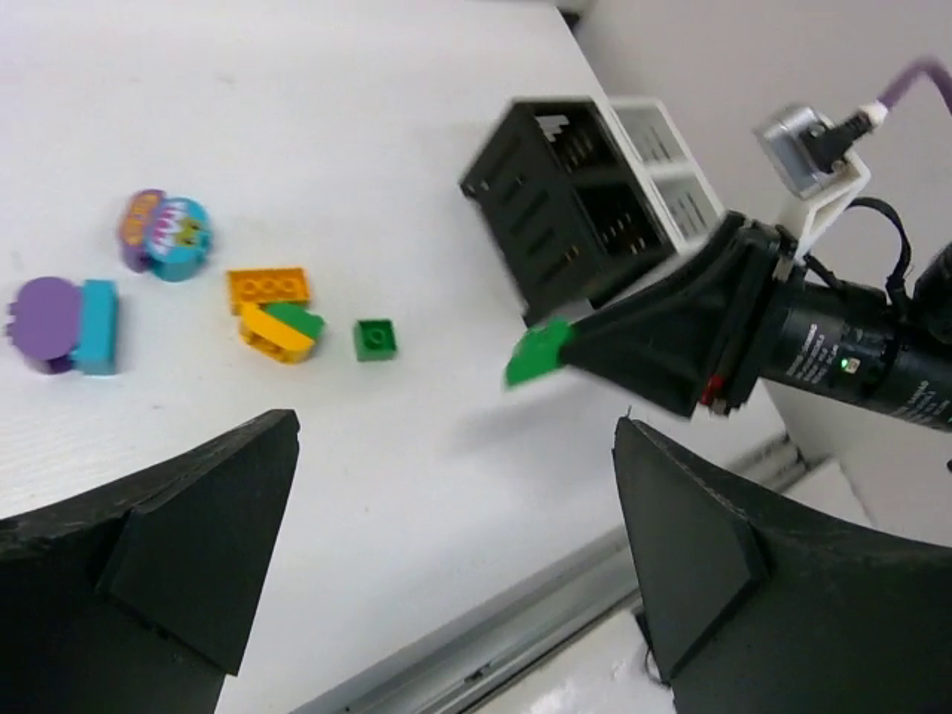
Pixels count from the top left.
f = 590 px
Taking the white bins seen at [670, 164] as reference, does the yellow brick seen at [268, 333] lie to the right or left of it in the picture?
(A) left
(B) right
(A) left
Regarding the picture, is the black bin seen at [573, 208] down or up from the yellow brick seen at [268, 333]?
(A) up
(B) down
(A) up
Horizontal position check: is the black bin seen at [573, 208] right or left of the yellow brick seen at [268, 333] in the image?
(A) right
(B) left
(A) right
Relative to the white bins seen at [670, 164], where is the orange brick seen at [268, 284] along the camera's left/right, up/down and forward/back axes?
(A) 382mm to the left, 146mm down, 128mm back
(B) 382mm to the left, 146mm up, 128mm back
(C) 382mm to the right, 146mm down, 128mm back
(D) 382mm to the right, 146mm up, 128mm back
(A) 382mm to the left, 146mm down, 128mm back
